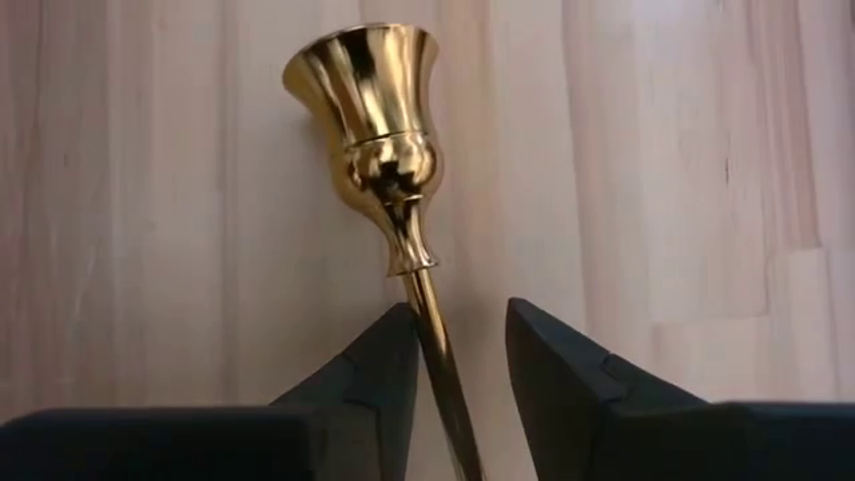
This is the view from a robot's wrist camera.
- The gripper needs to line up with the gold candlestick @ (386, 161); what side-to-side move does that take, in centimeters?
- 1.7 centimeters to the left
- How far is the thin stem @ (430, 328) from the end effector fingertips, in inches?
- 0.8 inches
